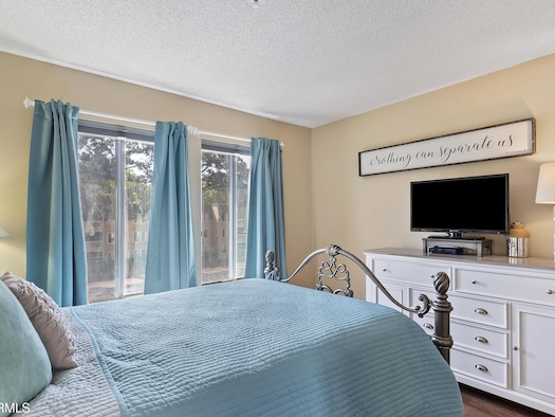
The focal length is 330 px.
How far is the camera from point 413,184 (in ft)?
9.89

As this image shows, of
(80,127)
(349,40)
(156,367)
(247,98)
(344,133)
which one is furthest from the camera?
(344,133)

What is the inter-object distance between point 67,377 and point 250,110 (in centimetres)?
308

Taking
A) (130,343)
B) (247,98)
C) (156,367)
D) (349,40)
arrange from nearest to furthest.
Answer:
(156,367), (130,343), (349,40), (247,98)

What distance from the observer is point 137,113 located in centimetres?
293

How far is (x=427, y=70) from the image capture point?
2.61m

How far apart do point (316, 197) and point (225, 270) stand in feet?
4.85

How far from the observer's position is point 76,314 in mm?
1668

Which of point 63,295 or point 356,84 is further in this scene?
point 356,84

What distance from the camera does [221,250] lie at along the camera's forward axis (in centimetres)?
354

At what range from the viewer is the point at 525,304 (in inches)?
81.4

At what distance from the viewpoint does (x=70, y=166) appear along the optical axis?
2.48 metres

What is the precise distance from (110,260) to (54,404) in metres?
2.18

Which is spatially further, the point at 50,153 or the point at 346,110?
the point at 346,110

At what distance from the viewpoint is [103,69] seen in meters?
2.62

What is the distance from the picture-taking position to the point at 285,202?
4.02m

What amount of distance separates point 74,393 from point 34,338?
218 mm

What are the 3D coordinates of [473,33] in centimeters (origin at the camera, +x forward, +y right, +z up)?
(206, 126, 113)

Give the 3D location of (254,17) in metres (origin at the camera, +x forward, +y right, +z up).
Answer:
(1.92, -0.14, 1.13)

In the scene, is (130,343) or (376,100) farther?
(376,100)

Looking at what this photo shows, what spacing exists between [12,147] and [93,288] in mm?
1226

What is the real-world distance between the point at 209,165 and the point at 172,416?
2.82 meters

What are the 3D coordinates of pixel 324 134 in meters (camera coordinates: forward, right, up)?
(4.12, 0.59, 0.94)
